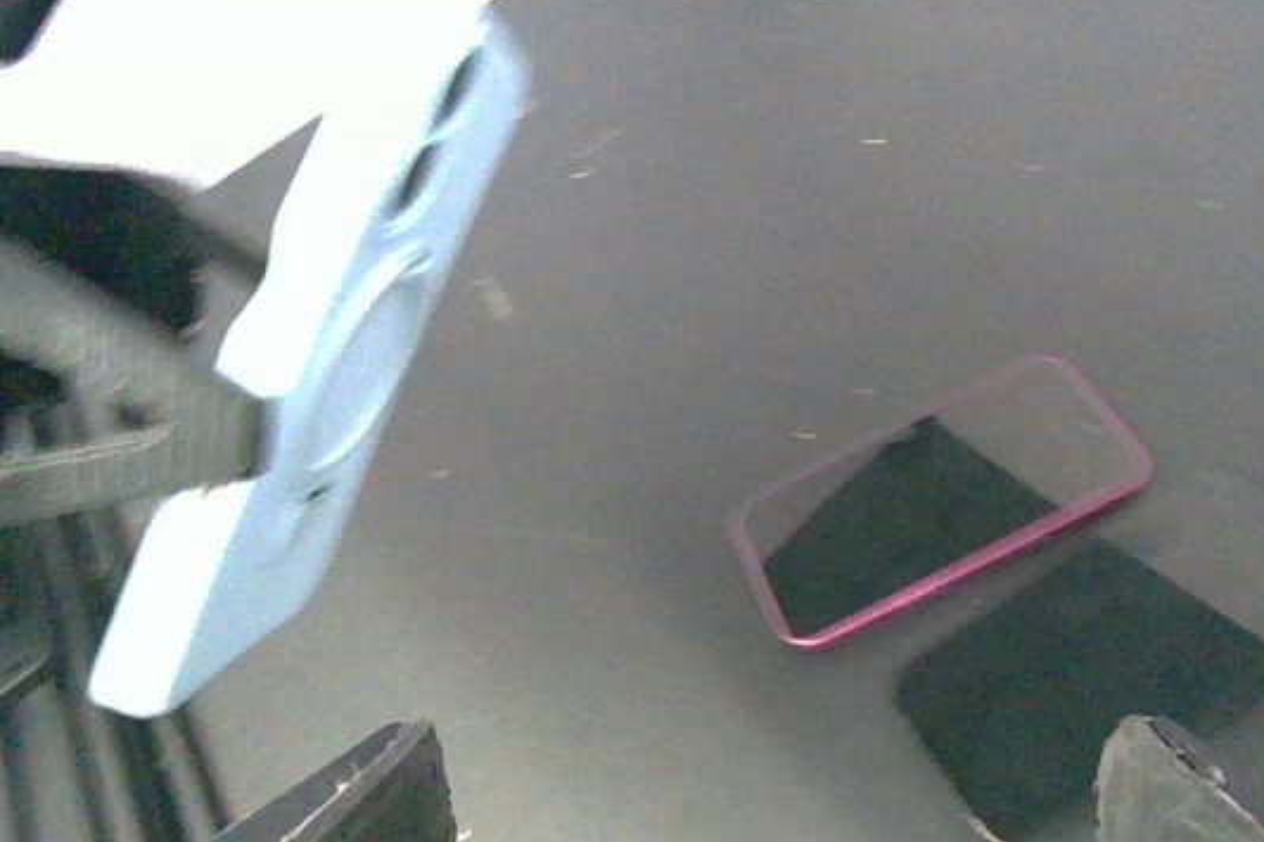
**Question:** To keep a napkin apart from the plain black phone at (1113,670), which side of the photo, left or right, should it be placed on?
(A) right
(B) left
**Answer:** B

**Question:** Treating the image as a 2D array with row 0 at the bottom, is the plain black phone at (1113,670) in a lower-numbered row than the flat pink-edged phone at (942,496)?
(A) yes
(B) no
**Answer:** A

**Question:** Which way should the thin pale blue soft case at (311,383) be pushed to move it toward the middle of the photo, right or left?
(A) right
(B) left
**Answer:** A

